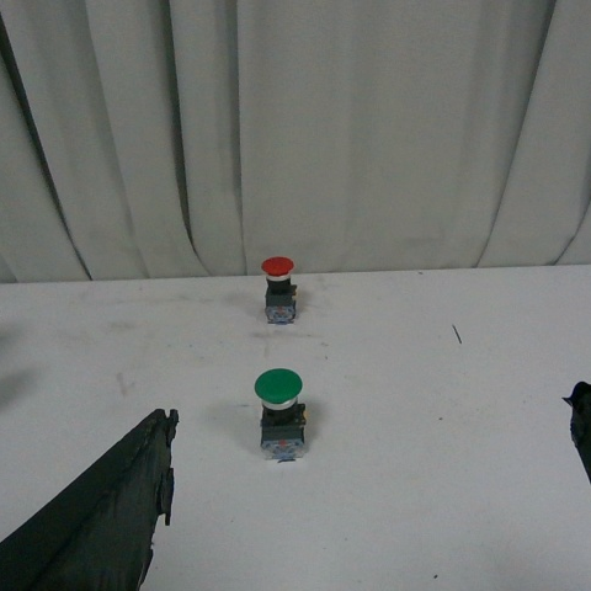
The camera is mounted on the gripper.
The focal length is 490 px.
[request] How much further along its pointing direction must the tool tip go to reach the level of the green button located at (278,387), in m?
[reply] 0.231
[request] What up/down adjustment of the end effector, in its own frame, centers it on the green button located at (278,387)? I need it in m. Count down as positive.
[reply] 0.188
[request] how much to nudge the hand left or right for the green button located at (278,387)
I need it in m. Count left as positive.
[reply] 0.037
